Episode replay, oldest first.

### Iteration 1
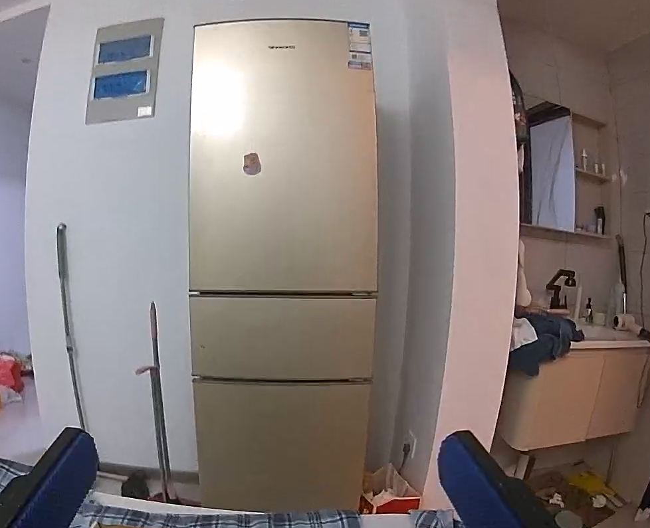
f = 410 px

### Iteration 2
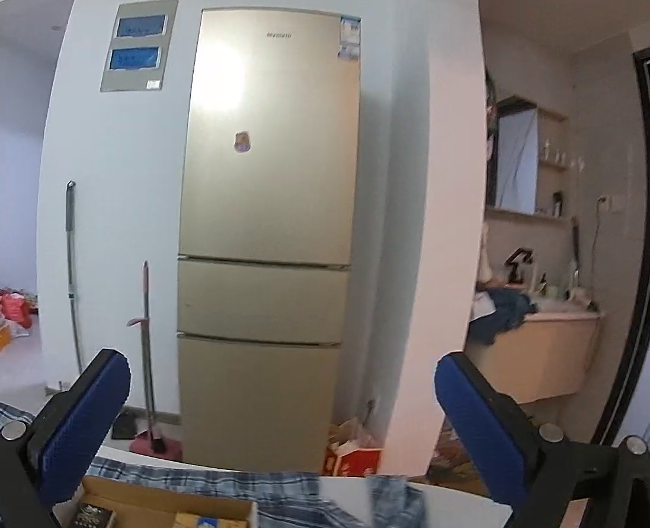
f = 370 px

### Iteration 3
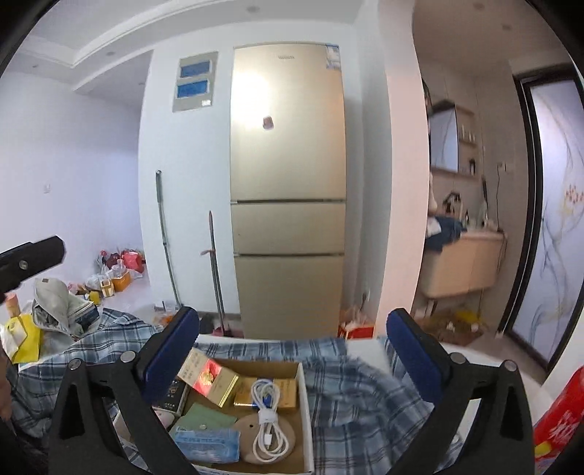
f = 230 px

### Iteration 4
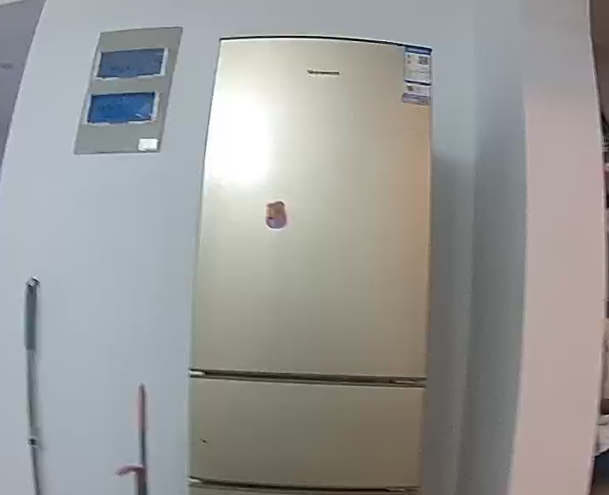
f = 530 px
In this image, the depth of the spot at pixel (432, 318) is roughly 1.7m.
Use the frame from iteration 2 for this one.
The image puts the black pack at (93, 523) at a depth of 0.3m.
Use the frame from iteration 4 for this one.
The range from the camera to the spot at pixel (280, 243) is 1.2m.
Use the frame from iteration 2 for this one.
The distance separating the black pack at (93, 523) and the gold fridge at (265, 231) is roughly 0.9m.
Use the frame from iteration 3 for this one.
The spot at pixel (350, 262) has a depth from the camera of 1.6m.
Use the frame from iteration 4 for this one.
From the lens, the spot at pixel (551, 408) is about 1.2m away.
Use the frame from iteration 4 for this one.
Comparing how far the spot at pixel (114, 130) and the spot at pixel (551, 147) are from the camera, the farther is the spot at pixel (114, 130).
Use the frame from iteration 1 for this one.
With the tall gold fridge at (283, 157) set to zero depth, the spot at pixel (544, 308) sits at 0.4m.
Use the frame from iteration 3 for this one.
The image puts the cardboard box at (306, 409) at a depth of 0.2m.
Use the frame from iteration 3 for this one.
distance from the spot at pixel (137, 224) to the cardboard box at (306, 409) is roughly 3.7m
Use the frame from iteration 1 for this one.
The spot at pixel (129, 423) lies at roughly 1.6m from the camera.
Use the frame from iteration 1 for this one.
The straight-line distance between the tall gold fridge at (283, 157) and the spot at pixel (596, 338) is 1.3m.
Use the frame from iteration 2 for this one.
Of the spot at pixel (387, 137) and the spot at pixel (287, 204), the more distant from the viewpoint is the spot at pixel (387, 137).
